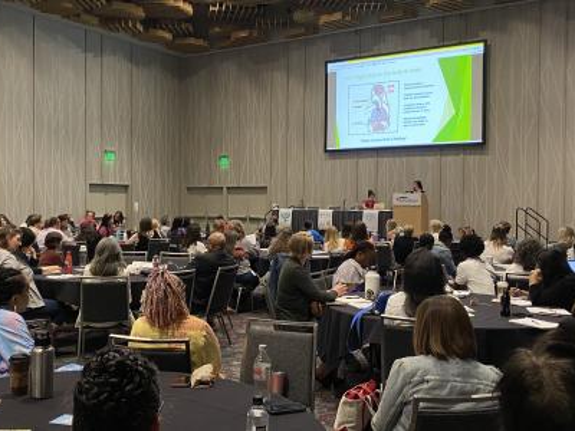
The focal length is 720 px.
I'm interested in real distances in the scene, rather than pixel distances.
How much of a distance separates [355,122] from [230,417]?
16134 mm

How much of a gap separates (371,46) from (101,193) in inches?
317

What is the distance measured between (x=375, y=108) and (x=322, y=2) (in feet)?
9.48

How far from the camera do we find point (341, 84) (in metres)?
18.6

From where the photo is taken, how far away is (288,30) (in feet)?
62.7

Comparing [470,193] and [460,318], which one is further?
[470,193]

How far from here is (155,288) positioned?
3741 mm

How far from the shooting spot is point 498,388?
1352mm

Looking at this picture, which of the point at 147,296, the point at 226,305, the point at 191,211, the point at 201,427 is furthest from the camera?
the point at 191,211

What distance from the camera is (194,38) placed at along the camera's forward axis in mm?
20157

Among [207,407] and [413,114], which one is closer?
[207,407]

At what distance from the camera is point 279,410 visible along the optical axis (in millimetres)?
2742

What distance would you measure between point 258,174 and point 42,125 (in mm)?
6066

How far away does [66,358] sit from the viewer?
700 centimetres

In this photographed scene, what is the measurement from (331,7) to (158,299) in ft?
50.4

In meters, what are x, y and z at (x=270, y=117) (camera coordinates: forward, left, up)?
(19.99, 0.46, 2.74)

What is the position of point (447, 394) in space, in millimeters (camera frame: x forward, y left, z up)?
(2970, -652, -730)

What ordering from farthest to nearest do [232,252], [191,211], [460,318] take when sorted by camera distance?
[191,211], [232,252], [460,318]

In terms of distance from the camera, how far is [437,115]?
1699 cm

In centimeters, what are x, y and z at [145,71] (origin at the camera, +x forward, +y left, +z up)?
(2032, 404, 412)

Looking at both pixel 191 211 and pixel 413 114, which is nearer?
pixel 413 114

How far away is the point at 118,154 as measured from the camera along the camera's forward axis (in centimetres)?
1949

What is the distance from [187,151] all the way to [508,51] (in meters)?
9.67
